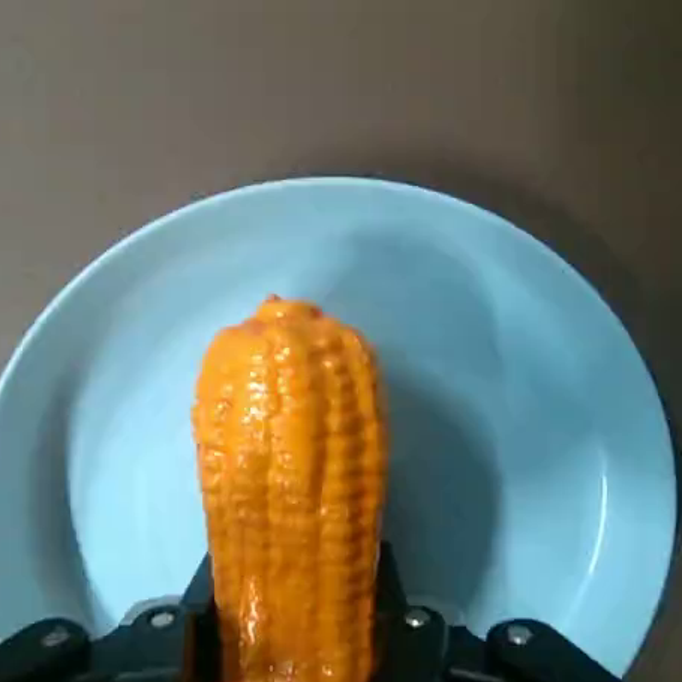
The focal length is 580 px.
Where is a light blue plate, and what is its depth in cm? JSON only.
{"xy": [532, 498], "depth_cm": 17.0}
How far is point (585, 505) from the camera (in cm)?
17.1
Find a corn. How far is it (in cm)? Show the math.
Pixel: (290, 426)
Edge pixels: (204, 508), (381, 508)
Size in pixels = 381 - 204 = 177 px
True size: about 3.4 cm
Depth = focal length * true size / size in pixels = 580 * 3.4 / 177 = 11.1 cm
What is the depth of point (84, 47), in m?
0.144
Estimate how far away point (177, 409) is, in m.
0.160
